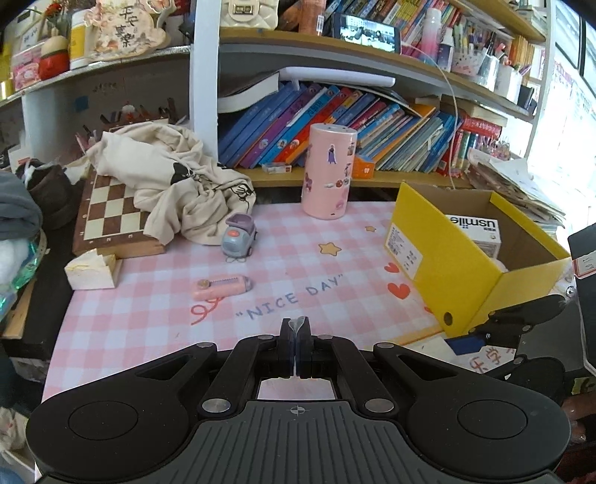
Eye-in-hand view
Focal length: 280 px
How far is the wooden shelf at column 372, row 182 away from the pink-and-white checked mat at column 148, row 319?
A) 512 mm
B) 297 mm
A

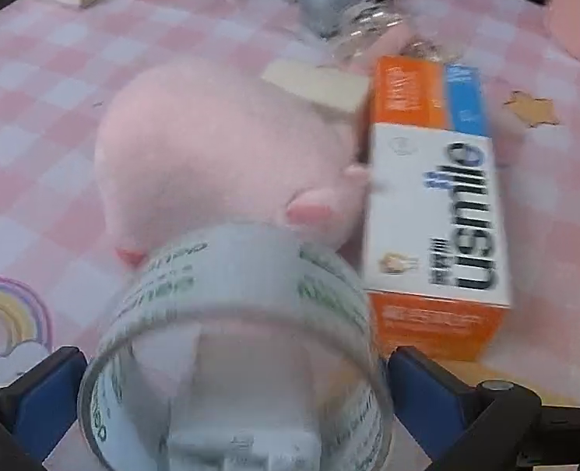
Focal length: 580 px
How far is the orange-and-white carton at column 440, row 205 away from the spot at pixel column 158, row 103?
A) 536 mm
B) 113 mm
C) 246 mm
D) 1168 mm
B

